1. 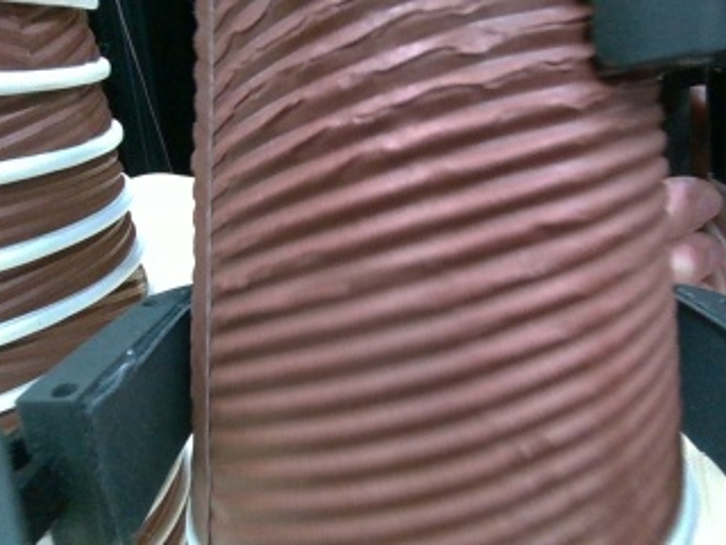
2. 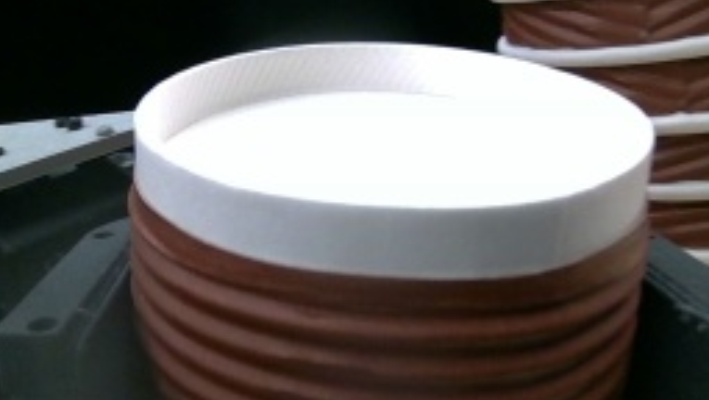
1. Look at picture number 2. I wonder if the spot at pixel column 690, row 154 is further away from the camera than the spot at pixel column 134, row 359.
Yes.
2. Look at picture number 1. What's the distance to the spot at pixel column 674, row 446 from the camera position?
0.067m.
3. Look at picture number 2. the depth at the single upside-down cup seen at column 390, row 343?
0.059m.
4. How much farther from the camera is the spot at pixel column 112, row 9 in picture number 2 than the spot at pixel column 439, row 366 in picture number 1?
1.068m.
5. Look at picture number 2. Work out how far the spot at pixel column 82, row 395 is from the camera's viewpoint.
0.066m.
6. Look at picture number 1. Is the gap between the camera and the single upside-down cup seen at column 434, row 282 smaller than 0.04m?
No.
